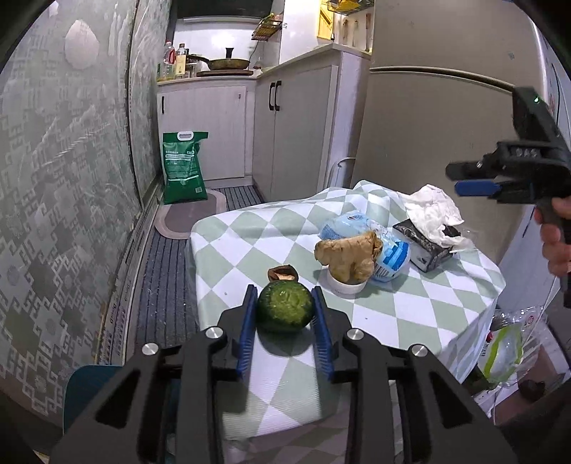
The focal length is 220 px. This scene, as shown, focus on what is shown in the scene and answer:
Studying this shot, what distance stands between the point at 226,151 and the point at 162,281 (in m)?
0.884

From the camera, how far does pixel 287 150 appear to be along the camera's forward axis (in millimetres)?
758

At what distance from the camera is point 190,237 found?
6.75 inches

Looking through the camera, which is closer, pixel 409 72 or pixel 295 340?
pixel 295 340

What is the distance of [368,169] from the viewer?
470 mm

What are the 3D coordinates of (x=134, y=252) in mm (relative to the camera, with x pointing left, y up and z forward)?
(535, -57, 654)

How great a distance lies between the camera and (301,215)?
211 mm

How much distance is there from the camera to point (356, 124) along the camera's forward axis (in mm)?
491

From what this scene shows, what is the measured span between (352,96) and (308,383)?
1.890 feet

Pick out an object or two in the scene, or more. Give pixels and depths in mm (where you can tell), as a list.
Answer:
- beige fridge [428, 136]: 287 mm
- oval mat [189, 214]: 1064 mm
- round green fruit rind [285, 306]: 101 mm
- green sack [184, 166]: 1100 mm
- ginger root [348, 255]: 144 mm
- frosted patterned glass door [71, 178]

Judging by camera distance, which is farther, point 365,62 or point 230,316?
point 365,62

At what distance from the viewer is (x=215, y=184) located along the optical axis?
1.345 m

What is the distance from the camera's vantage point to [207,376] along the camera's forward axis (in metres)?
0.054

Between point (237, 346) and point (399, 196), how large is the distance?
28.2 cm

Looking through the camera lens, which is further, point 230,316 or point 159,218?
point 159,218

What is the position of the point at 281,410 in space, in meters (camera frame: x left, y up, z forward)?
(0.001, -0.074, 0.072)

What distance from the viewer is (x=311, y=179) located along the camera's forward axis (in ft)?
2.014

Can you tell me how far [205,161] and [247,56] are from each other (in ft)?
3.115
